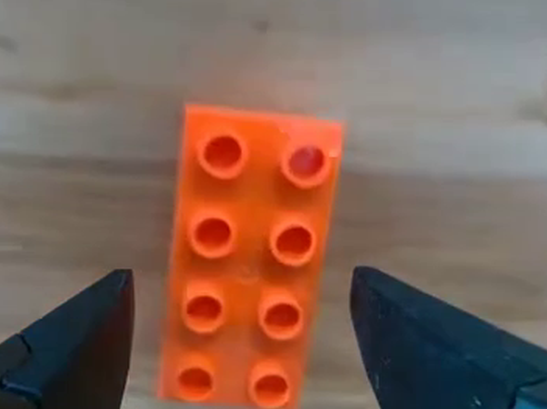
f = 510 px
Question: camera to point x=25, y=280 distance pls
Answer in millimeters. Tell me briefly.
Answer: That's 119 mm.

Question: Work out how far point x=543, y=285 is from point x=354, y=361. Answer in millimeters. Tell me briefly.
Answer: About 52 mm.

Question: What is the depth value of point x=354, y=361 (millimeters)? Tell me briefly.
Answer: That's 137 mm.

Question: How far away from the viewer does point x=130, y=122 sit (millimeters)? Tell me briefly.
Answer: 115 mm or so.

